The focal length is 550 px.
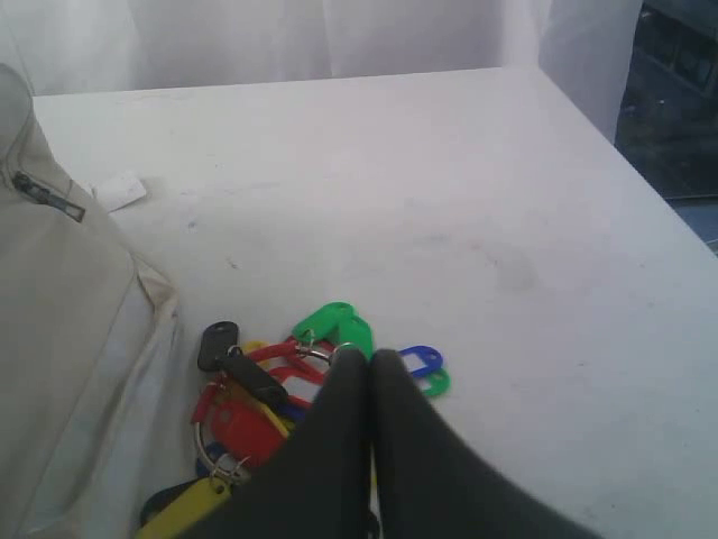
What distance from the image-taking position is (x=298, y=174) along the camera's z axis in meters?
0.518

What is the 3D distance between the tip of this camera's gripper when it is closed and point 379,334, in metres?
0.231

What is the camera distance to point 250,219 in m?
0.460

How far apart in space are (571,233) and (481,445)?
8.05 inches

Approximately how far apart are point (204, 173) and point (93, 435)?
0.305 m

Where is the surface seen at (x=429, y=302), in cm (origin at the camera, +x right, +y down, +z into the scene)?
(4.8, 3.8, 37.1)

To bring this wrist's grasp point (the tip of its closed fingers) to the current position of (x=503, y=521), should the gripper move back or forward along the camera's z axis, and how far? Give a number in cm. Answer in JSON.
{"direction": "back", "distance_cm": 6.0}

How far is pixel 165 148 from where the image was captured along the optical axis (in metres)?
0.573

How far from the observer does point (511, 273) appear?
390 millimetres

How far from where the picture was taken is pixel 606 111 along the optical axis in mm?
804

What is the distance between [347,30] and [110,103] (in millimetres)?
314

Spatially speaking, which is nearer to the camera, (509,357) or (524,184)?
(509,357)

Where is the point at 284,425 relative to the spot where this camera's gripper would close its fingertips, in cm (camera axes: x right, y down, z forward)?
(-3.9, 5.7, 16.3)

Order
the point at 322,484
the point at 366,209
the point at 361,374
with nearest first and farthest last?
the point at 322,484
the point at 361,374
the point at 366,209

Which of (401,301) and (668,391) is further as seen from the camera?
(401,301)

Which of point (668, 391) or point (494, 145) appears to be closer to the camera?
point (668, 391)

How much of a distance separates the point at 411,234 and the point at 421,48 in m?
0.415

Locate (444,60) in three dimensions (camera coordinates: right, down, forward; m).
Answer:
(0.120, -0.257, 0.766)

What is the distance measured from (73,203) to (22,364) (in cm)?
12.2

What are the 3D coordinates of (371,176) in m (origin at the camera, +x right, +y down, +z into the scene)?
(0.013, -0.064, 0.507)

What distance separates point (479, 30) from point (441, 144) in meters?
0.280

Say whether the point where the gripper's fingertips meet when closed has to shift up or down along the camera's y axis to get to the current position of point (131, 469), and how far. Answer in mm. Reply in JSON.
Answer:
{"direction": "down", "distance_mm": 73}

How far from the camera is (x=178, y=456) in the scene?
0.945 feet

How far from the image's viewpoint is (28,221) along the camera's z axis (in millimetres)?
300

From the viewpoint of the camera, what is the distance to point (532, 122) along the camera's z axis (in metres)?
0.578

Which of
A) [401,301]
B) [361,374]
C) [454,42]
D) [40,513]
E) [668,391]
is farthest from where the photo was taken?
[454,42]

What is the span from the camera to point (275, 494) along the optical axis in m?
0.068
